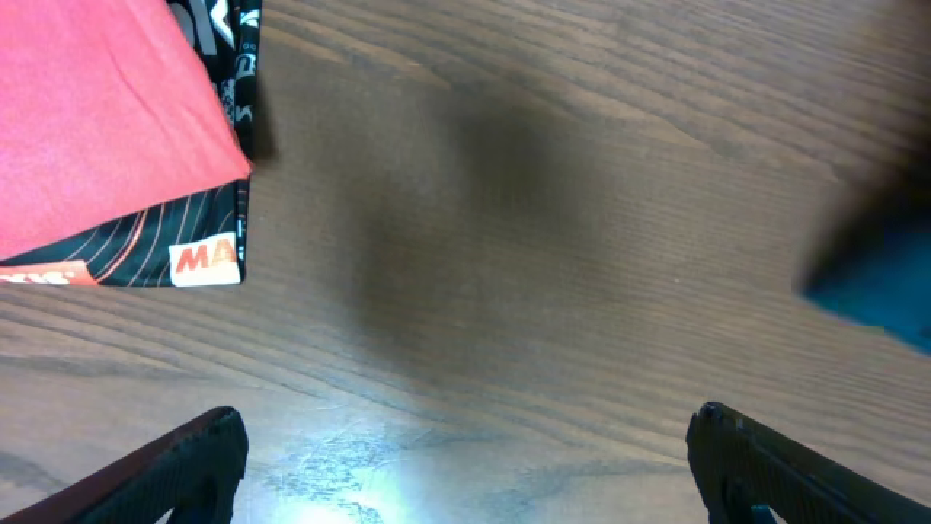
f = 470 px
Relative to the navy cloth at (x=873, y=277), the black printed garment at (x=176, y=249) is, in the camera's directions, 0.384 m left, 0.015 m up and 0.049 m back.
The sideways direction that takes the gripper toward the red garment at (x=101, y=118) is left.
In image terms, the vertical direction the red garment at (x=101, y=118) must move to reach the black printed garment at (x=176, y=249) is down.
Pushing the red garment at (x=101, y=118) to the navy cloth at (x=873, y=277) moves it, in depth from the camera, farther
